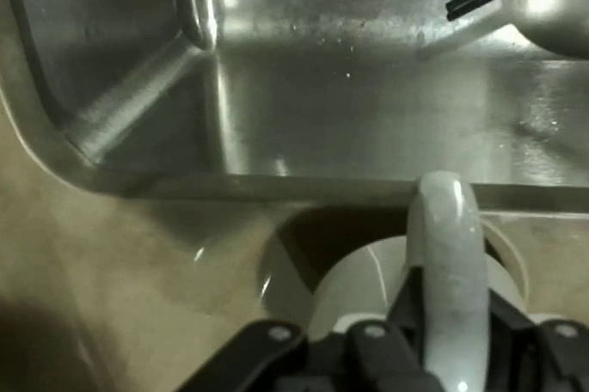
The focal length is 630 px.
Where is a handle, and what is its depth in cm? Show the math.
Pixel: (444, 211)
Opposite edges: (424, 300), (487, 293)
Size in pixels = √((487 − 424)² + (300 − 293)²) = 63 px
Physical size ≈ 1.4 cm
Depth = focal length × physical size / size in pixels = 630 × 1.4 / 63 = 14.0 cm
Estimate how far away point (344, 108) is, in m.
0.38
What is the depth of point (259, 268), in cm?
26.3
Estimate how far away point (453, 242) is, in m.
0.15
